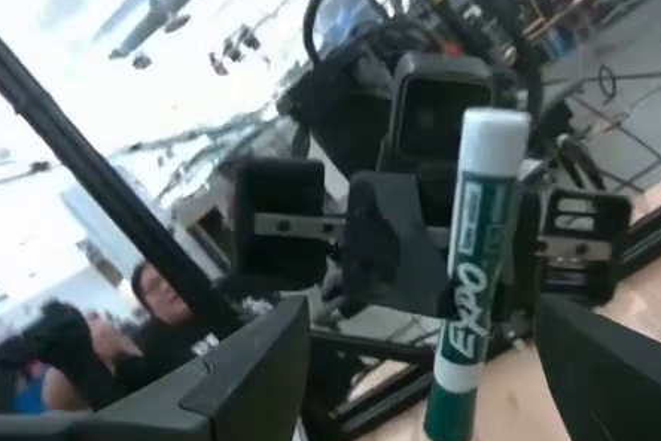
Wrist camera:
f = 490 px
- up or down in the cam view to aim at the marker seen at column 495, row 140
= up
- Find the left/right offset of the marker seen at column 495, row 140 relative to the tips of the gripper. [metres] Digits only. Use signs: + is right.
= 0.022
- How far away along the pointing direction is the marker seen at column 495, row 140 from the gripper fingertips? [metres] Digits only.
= 0.036
